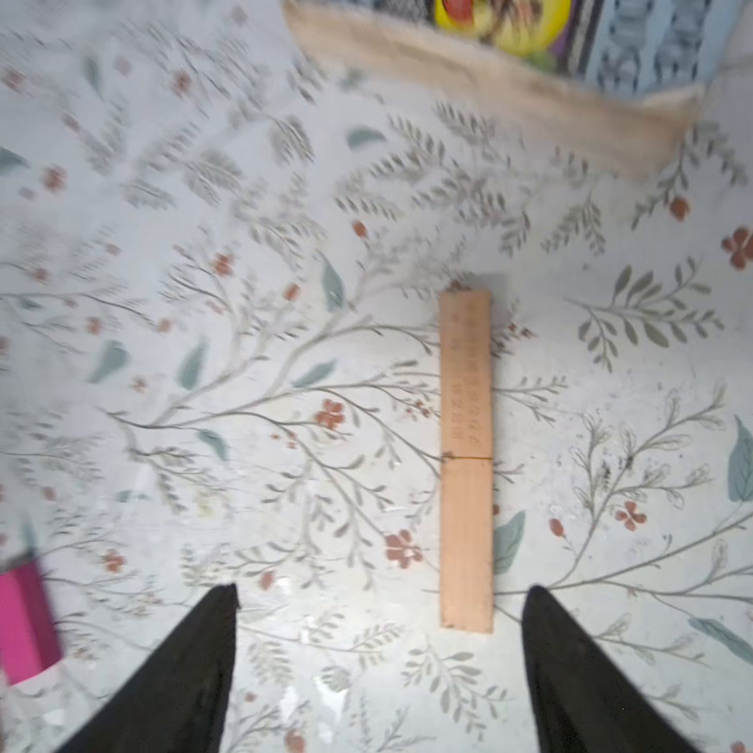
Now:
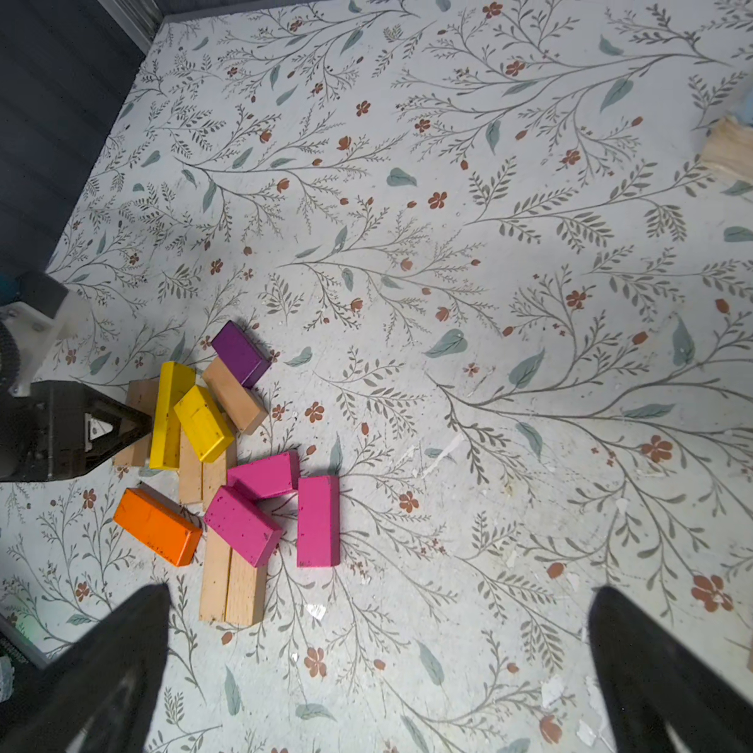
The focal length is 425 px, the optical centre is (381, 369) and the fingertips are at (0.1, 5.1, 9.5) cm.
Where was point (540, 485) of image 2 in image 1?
[234, 494]
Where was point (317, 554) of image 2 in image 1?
[24, 665]
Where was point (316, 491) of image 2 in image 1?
[3, 592]
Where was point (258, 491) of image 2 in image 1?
out of view
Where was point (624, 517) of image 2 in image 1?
[315, 500]
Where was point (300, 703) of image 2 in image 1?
out of view
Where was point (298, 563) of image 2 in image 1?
[10, 680]
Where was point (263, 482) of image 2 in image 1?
out of view
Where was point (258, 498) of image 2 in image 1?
out of view
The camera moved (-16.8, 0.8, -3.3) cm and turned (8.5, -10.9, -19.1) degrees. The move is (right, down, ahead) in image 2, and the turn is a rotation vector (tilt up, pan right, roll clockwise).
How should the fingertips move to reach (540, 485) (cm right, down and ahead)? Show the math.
In image 1: (234, 494)
Lens distortion: small
Corrected for the turn = (234, 494) rotated by (-8.5, 10.9, 19.1) degrees = (272, 513)
Disparity in x = 272 - 540 = -268 px
Pixels from centre = 272 - 381 = -109 px
Depth = (focal length × move right - pixels from centre × move ahead) / disparity = (425 × (-16.8) - (-109) × (-3.3)) / (-268) = (-7140 - 359.7) / (-268) = -7499.7 / (-268) = 28.0 cm
Right of the camera ≈ 10.5 cm
Down from the camera ≈ 7.1 cm
Offset = (right, down, depth) - fingertips = (10.5, 7.1, 28.0) - (0.1, 5.1, 9.5) = (10.4, 2.0, 18.5) cm
Would the fingertips close on that exact spot? no
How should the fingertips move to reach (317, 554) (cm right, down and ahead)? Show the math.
In image 1: (24, 665)
Lens distortion: small
Corrected for the turn = (24, 665) rotated by (-8.5, 10.9, 19.1) degrees = (41, 594)
Disparity in x = 41 - 317 = -276 px
Pixels from centre = 41 - 381 = -340 px
Depth = (focal length × move right - pixels from centre × move ahead) / disparity = (425 × (-16.8) - (-340) × (-3.3)) / (-276) = (-7140 - 1122) / (-276) = -8262 / (-276) = 29.9 cm
Right of the camera ≈ -4.5 cm
Down from the camera ≈ 12.2 cm
Offset = (right, down, depth) - fingertips = (-4.5, 12.2, 29.9) - (0.1, 5.1, 9.5) = (-4.6, 7.1, 20.4) cm
Would the fingertips close on that exact spot? no
